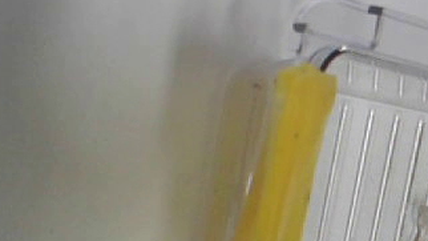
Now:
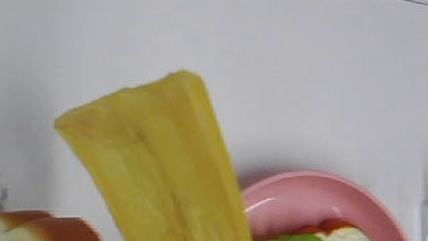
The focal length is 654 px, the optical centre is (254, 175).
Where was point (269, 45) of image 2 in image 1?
out of view
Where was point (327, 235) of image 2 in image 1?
out of view
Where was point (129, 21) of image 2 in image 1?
out of view
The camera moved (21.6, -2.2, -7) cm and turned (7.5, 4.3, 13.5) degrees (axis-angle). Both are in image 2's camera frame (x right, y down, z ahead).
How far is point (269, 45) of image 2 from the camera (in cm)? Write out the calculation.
Match in image 1: out of view, so can't triangulate
Depth by eye ~ 44.3 cm
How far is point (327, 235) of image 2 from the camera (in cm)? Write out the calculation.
Match in image 1: out of view, so can't triangulate
Depth by eye ~ 43.2 cm
